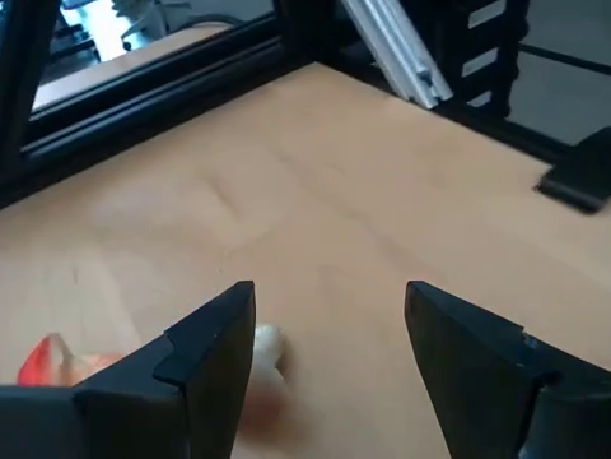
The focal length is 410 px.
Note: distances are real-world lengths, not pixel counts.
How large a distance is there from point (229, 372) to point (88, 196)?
0.559 feet

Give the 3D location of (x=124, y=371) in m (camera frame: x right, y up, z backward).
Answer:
(-0.027, -0.021, -0.060)

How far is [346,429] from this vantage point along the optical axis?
0.113 m

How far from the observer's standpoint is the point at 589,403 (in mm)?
50

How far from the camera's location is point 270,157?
0.681 feet

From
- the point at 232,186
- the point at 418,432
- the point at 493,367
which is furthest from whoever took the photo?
the point at 232,186

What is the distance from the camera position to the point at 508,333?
0.074 meters

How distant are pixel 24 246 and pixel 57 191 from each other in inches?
1.55

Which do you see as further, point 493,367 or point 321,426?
point 321,426

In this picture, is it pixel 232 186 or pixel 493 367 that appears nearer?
pixel 493 367

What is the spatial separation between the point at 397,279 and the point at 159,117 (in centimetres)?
18.7

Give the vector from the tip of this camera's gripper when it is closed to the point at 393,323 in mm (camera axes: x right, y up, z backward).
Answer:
(20, -10, -23)

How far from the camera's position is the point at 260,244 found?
0.167 metres

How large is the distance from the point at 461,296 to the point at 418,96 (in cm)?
13.1

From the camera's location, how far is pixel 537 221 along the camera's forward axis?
151mm

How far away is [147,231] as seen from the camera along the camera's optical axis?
18.4cm

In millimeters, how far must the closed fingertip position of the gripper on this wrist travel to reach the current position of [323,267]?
44

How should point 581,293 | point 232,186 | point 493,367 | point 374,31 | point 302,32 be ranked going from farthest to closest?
point 302,32 > point 374,31 > point 232,186 > point 581,293 > point 493,367

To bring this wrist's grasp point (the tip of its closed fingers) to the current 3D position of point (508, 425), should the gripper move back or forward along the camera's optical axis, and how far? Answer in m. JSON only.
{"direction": "back", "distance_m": 0.043}

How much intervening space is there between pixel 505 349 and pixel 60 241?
0.191 metres

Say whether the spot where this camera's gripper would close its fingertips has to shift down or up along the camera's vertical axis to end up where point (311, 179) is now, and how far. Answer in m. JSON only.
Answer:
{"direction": "up", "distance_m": 0.043}

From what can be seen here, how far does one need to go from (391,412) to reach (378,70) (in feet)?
0.661

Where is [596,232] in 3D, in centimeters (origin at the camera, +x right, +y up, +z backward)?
(10.1, -0.1, -14.4)

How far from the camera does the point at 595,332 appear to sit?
120 millimetres

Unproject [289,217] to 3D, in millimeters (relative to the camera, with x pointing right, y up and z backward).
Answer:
(-7, 5, -175)

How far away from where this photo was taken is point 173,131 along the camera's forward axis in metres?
0.242

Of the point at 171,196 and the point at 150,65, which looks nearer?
the point at 171,196
